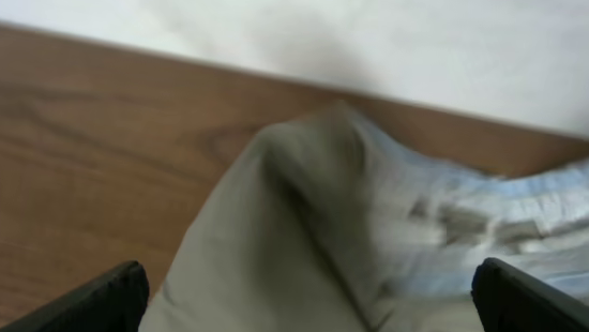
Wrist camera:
Q: need distance the surface at <121, 144> to the surface at <407, 330>
A: around 30.5 cm
Q: At what distance from the camera does the surface at <304, 165> appear?
A: around 32.8 cm
Q: distance camera the surface at <59, 212>
A: around 30.9 cm
Q: What is the depth value of the surface at <121, 144>?
A: around 34.3 cm
Q: Estimate the camera's range to the surface at <206, 296>.
A: around 27.7 cm
Q: Work out which of the surface at <407, 330> and the surface at <333, 89> is closer to the camera.
A: the surface at <407, 330>
